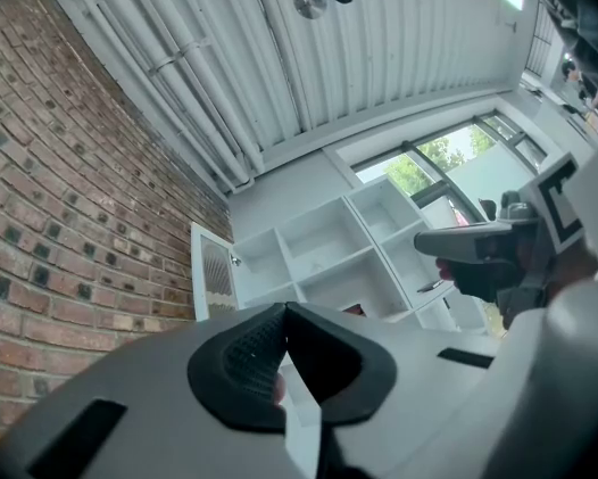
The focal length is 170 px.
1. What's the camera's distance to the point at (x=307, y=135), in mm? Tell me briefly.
1466 mm or so.
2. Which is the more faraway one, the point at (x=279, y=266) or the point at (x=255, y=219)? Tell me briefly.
Looks like the point at (x=255, y=219).
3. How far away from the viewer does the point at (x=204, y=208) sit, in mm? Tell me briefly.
1018 mm, roughly.
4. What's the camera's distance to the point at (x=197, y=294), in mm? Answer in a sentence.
I'd say 523 mm.
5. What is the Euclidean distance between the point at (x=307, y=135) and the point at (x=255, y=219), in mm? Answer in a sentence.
My estimate is 940 mm.
